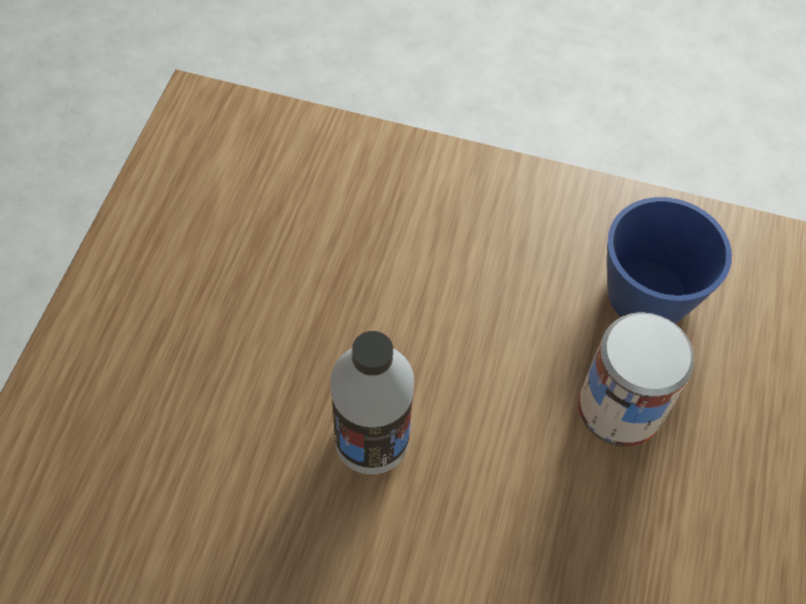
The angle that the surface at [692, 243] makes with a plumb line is 11 degrees.
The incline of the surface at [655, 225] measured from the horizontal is 79 degrees.
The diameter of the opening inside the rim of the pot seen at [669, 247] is 3.9 inches.
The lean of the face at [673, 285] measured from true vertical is 89 degrees.
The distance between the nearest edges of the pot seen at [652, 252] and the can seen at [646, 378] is 1.4 inches.
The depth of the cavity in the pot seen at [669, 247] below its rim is 3.0 inches.
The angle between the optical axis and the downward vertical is 31 degrees.
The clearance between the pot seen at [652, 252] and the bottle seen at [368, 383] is 8.3 inches.
